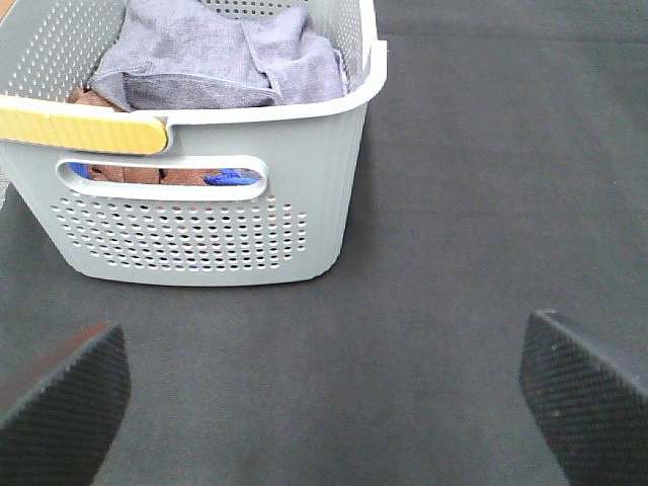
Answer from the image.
Query: camera to the spot at pixel 530,312 distance pls
A rough figure will do.
Result: 41 centimeters.
Query: camera distance: the spot at pixel 548,78 less than the spot at pixel 139,190? Yes or no?
Result: No.
Query: Guess how far the spot at pixel 179,298 is from the lens. A rough figure will do.
Result: 41 centimeters.
